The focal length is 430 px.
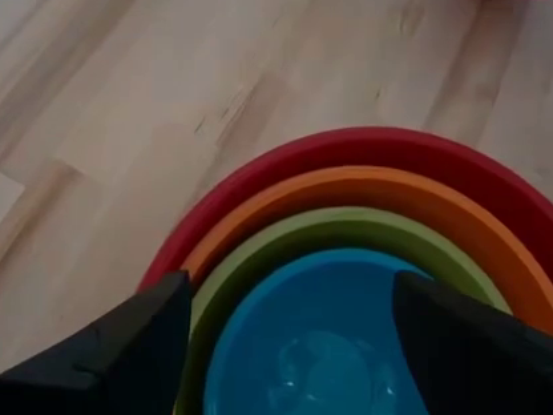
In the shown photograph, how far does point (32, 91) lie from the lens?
28.7cm

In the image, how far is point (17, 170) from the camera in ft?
0.891

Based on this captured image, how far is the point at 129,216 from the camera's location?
0.284m

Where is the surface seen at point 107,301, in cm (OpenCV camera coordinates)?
(-10.7, 5.9, 26.6)

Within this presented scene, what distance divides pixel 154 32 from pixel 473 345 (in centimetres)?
31.9

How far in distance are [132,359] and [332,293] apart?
7.54 inches

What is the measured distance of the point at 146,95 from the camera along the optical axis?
0.309 m

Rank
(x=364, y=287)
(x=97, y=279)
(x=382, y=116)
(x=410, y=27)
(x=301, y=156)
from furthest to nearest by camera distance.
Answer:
(x=410, y=27) → (x=382, y=116) → (x=97, y=279) → (x=364, y=287) → (x=301, y=156)

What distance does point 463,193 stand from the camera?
241mm

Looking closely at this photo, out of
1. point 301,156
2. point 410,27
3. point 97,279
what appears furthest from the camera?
point 410,27

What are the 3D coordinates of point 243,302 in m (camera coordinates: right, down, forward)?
(-0.017, 0.048, 0.215)

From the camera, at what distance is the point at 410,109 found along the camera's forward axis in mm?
365

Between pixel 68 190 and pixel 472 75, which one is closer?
pixel 68 190

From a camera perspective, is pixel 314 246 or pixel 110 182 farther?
pixel 110 182

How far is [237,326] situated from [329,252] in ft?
0.203

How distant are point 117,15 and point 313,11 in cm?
15.8

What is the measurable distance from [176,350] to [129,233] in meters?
0.204

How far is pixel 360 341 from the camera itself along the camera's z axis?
0.881 ft

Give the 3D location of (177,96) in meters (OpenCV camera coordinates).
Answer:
(-0.073, -0.081, 0.314)

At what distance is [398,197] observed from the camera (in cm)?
23.3

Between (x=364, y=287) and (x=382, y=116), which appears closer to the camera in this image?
(x=364, y=287)

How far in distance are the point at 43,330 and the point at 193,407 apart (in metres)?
0.118

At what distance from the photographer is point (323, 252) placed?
0.230m
